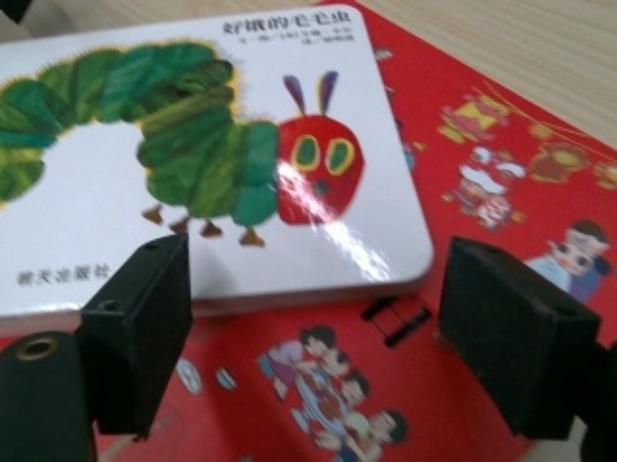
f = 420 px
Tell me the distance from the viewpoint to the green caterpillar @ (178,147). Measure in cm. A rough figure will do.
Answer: Somewhere near 13 centimeters.
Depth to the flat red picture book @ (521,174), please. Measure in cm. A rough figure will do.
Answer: The depth is 13 centimeters.
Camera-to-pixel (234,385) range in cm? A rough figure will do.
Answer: Close to 10 centimeters.
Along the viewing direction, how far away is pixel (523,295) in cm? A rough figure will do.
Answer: Pixel (523,295) sits about 7 centimeters away.
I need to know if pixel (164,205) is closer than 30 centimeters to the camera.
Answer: yes
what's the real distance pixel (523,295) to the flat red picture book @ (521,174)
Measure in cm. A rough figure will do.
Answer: Roughly 8 centimeters in a straight line.
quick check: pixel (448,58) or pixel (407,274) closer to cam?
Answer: Should be pixel (407,274).
